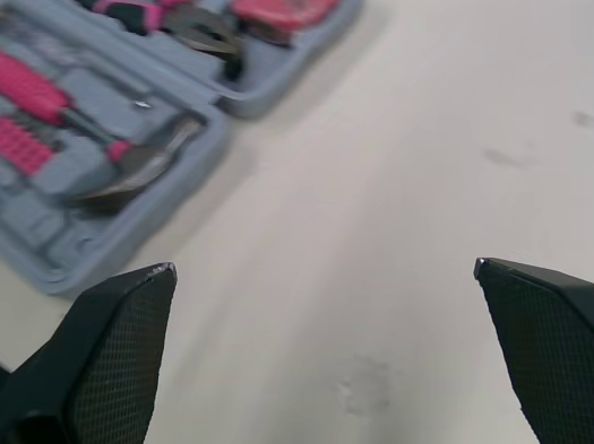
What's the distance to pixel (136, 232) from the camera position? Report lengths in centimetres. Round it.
21 centimetres
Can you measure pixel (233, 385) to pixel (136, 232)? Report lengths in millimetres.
83 millimetres
